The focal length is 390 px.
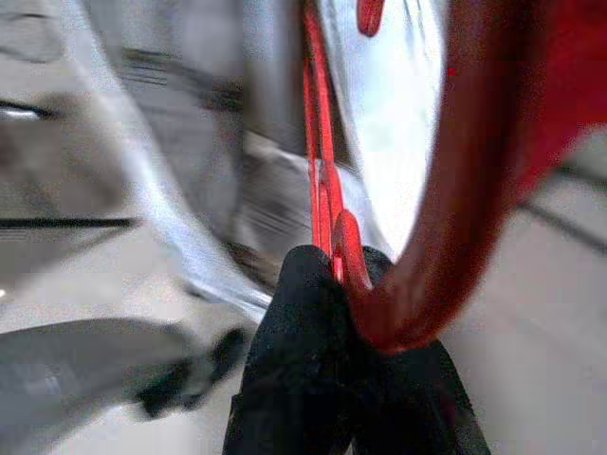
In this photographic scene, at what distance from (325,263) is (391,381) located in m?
0.025

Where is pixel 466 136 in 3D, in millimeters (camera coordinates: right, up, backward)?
(27, 15, -64)

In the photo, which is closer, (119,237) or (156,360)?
(156,360)

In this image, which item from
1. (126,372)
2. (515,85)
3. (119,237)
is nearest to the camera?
(515,85)

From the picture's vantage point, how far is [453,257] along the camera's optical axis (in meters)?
0.068

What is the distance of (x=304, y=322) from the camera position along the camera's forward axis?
0.066 metres

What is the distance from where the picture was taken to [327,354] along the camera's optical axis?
0.063 m

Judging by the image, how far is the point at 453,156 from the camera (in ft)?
0.215

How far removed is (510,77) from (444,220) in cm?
2.5

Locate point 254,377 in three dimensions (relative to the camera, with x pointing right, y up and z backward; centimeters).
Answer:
(-0.8, -2.4, -6.0)

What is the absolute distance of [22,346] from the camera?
1.031 ft

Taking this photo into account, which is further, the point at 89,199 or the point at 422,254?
the point at 89,199

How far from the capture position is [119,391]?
37.4 cm

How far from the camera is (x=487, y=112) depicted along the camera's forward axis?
6.2 centimetres

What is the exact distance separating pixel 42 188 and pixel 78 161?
0.346 feet

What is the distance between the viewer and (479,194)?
65 millimetres
